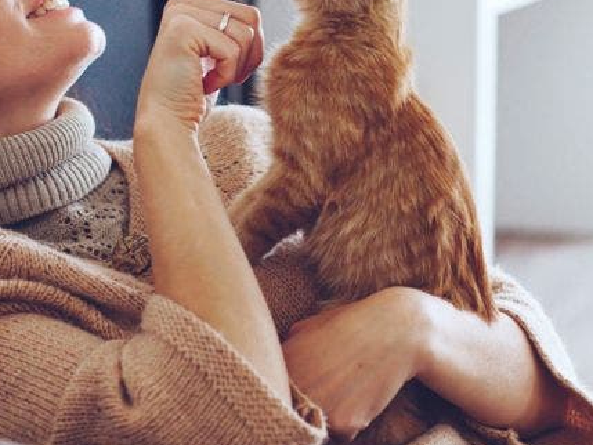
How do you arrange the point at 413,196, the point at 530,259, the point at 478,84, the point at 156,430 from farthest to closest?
the point at 530,259
the point at 478,84
the point at 413,196
the point at 156,430

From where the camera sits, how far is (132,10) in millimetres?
2304

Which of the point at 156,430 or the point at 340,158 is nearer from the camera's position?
the point at 156,430

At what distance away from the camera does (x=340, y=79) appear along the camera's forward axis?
1.29 meters

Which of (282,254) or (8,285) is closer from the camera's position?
(8,285)

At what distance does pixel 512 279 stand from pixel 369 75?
0.32 m

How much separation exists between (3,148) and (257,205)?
0.25 m

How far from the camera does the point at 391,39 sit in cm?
132

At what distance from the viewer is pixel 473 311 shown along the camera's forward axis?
126 centimetres

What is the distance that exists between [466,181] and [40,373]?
1.42ft

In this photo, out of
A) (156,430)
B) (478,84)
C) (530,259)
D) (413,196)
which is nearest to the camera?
(156,430)

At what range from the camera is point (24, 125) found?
1.39 metres

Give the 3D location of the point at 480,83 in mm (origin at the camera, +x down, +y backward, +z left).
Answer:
(-262, -2554, -347)

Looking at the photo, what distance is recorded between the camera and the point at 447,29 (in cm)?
254

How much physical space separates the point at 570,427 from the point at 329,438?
0.78ft

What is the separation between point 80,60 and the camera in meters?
1.31

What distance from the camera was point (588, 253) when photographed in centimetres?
351

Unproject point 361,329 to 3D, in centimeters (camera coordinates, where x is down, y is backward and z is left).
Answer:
(9, -118, -6)

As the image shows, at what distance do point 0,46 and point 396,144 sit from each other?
39cm

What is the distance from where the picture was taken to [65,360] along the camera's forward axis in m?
1.11

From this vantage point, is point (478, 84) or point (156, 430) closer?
point (156, 430)

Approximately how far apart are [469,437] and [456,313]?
12 cm

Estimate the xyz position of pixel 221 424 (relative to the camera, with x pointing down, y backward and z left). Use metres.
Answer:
(0.15, -1.03, 0.06)
